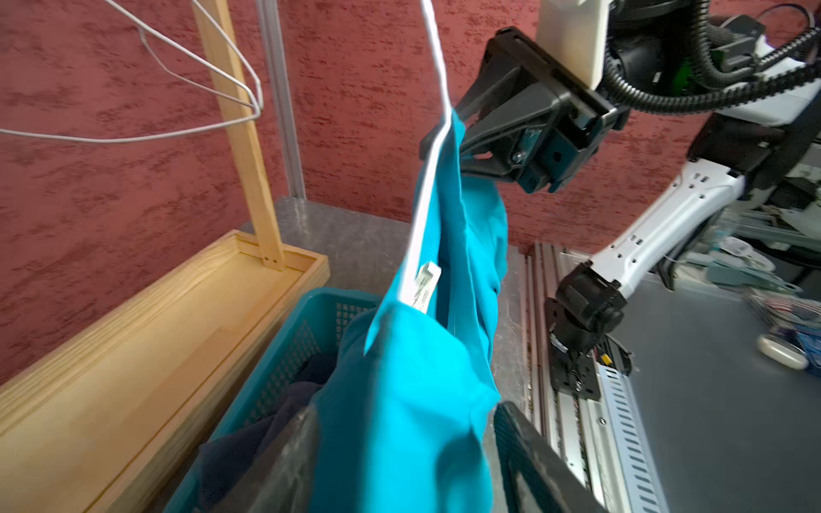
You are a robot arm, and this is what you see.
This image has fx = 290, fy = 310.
Query: Tell me the sideways offset of the teal perforated plastic basket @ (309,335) relative to the end effector.
Result: I need to move sideways to line up with the teal perforated plastic basket, and the move is 14.6 centimetres left.
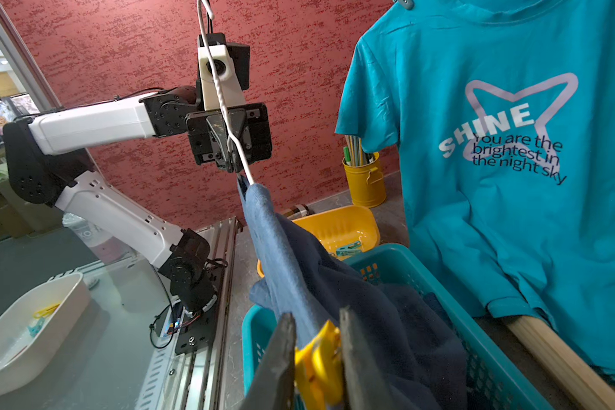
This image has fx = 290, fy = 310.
Query: Tell me the sideways offset of the teal basket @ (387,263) relative to the end effector.
Result: I need to move sideways to line up with the teal basket, and the move is 11.1 centimetres right.
